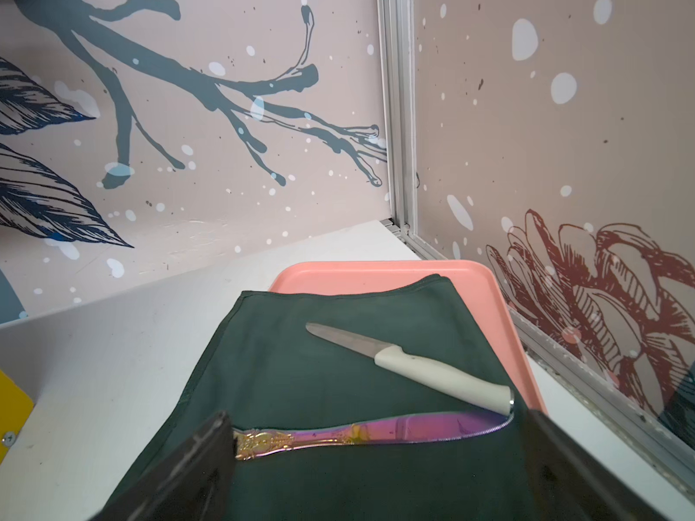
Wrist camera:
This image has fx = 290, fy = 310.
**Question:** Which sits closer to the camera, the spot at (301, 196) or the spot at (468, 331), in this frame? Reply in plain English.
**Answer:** The spot at (468, 331) is closest.

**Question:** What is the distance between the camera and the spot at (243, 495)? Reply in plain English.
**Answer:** Around 18.8 centimeters.

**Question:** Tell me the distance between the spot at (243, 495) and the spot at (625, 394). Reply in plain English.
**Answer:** Roughly 34.3 centimeters in a straight line.

